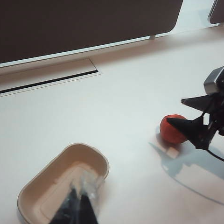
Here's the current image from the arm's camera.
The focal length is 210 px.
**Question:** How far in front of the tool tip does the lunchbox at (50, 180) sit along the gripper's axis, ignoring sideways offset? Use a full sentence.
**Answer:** Ignoring sideways offset, the lunchbox at (50, 180) is ahead of the fingertips along the approach axis by 26.3 cm.

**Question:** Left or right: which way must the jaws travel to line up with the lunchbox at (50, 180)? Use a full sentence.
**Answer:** In this image, the lunchbox at (50, 180) sits on the gripper's left.

